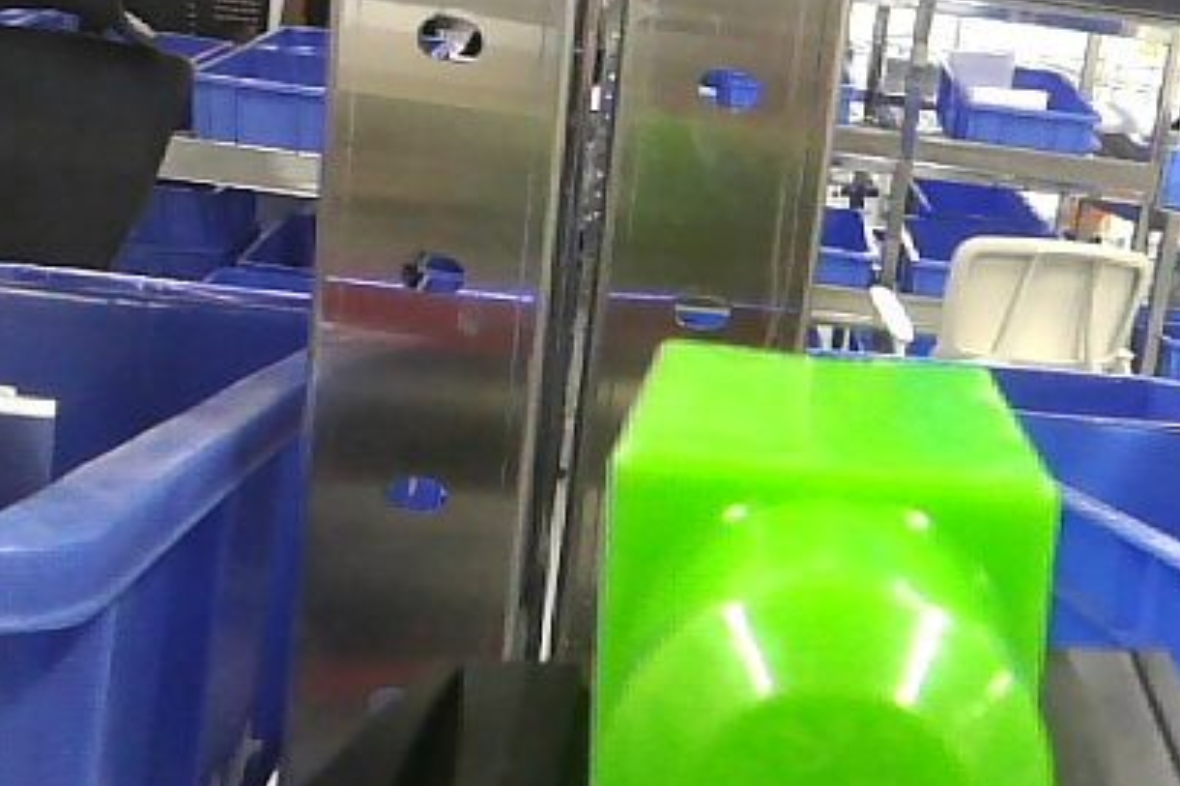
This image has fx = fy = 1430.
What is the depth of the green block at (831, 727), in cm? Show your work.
True size ≈ 2.7 cm
Edge pixels: (593, 720), (1045, 735)
Size in pixels = sqrt((1045 - 593)^2 + (735 - 720)^2) = 452 px
Distance from the camera = focal length * true size / size in pixels = 1430 * 2.7 / 452 = 8.5 cm
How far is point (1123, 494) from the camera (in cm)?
71.8
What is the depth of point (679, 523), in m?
0.094
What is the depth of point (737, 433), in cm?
9.9
